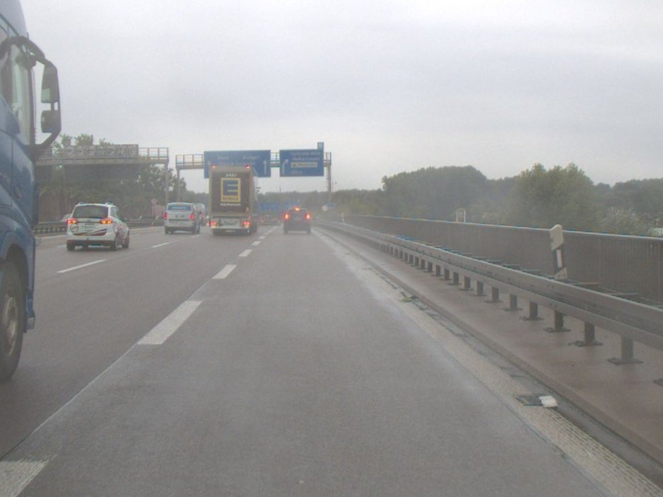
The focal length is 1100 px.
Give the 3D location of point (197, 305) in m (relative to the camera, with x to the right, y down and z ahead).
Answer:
(-2.16, 0.87, 17.75)

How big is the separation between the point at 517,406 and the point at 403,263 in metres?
19.4

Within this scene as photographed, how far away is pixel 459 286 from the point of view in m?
20.3

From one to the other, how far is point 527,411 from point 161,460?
3.20 m

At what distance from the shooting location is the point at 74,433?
300 inches

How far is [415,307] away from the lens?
58.3 feet

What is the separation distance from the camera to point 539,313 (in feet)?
47.1

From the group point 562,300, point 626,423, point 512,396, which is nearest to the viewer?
point 626,423

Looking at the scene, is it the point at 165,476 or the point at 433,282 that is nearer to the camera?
the point at 165,476

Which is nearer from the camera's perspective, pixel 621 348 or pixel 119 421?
pixel 119 421

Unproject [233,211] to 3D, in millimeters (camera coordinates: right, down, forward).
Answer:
(-5784, -2104, 64560)

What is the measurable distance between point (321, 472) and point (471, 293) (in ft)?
40.7

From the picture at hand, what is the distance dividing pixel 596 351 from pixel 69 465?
6185 millimetres

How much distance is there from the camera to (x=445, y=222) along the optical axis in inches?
1153

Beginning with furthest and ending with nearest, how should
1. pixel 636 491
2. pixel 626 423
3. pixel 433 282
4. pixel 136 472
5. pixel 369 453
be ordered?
1. pixel 433 282
2. pixel 626 423
3. pixel 369 453
4. pixel 136 472
5. pixel 636 491

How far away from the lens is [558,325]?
1288 cm

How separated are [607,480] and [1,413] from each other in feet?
15.1

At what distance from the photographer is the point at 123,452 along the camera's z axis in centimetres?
717

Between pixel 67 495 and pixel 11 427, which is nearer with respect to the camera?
pixel 67 495

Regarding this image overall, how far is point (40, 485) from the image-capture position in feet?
20.6

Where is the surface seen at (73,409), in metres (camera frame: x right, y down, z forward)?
(-2.04, 1.21, 8.74)

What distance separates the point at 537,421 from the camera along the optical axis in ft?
27.0

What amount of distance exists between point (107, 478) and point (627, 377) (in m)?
4.92
